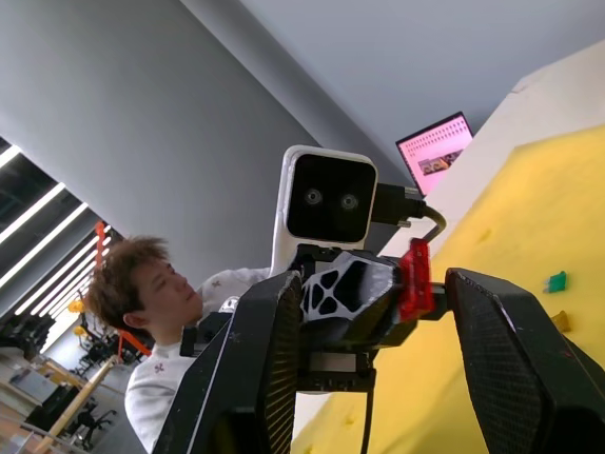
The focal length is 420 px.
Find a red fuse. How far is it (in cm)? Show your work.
Pixel: (413, 279)
Edges: (410, 243), (417, 318)
Apparent span = √((417 - 410)² + (318 - 243)²) = 75 px
Real span ≈ 1.8 cm
Depth = focal length × real span / apparent span = 420 × 1.8 / 75 = 10.1 cm
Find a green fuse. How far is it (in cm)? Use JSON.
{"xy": [557, 280], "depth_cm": 35.0}
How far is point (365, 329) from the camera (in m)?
0.111
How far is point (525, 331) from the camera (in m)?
0.068
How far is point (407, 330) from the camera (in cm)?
10.8
